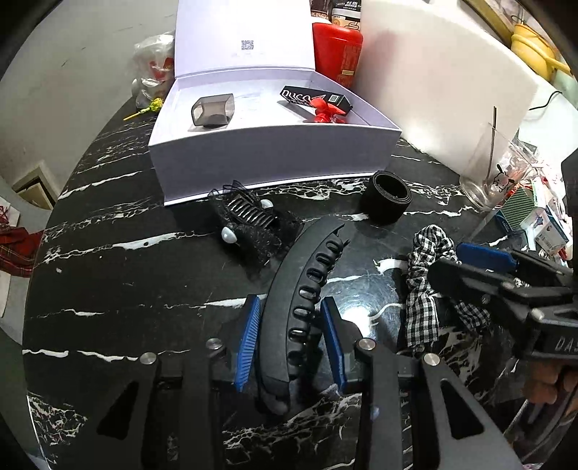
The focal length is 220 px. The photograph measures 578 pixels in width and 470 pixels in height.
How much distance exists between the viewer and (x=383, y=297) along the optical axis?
0.467 ft

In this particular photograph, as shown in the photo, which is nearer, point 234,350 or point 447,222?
point 234,350

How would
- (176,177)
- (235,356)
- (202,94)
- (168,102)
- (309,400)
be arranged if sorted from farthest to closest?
(202,94), (168,102), (176,177), (309,400), (235,356)

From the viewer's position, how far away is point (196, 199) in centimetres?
17.1

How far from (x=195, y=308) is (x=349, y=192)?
0.162 meters

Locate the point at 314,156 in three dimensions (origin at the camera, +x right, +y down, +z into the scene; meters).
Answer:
(0.022, -0.075, 0.178)

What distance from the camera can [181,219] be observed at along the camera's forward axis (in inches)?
6.27

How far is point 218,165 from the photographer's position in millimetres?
155

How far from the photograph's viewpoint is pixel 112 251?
5.32 inches

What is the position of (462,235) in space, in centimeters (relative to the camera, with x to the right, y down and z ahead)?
(19.3, -1.0, 19.0)

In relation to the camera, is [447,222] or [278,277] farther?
[447,222]

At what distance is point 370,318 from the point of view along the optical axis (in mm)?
133

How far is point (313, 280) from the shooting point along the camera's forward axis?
0.127 m

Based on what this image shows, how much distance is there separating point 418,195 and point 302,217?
146 mm

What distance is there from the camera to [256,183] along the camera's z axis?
18.5 centimetres

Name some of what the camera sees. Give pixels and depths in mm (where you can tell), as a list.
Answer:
- white board (434, 83): 203 mm
- black ring (387, 195)
- black carton (301, 95): 259 mm
- scrunchie (423, 289): 128 mm
- long curved black hair clip (300, 286): 122 mm
- grey cup (213, 112): 213 mm

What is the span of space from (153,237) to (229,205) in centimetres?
6.8

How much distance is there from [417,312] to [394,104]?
0.323 m
